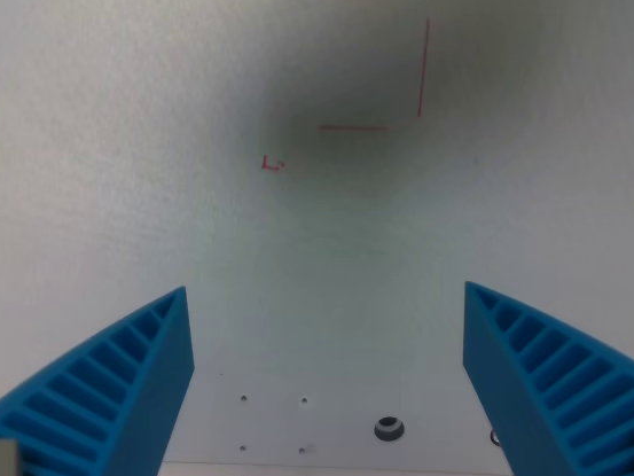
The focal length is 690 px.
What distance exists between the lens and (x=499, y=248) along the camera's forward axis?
1.248 ft

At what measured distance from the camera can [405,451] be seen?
43.5cm

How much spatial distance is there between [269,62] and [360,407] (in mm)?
211

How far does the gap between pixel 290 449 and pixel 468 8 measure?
10.83 inches

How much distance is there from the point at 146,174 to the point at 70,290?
8.3 cm

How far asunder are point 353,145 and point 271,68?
0.183ft

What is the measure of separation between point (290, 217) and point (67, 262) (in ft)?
0.409

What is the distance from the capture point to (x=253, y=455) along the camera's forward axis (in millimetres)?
436

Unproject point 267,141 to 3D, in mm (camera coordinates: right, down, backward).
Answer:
(-25, -49, -355)

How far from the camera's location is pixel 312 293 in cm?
39.0

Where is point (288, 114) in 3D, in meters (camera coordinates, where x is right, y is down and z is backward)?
(-0.014, -0.062, -0.350)

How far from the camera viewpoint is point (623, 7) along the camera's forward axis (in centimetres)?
33.0

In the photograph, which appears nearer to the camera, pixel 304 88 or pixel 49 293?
pixel 304 88

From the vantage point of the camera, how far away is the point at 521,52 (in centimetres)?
33.8

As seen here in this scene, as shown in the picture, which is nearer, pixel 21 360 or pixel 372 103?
pixel 372 103

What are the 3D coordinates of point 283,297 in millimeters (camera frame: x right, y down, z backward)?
(-19, 34, -392)

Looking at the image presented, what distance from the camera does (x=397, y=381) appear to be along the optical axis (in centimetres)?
41.5

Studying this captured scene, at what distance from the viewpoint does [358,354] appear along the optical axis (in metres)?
0.407

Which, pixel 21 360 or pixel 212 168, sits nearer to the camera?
pixel 212 168

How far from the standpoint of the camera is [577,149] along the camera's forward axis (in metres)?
0.358

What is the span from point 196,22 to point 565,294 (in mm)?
244
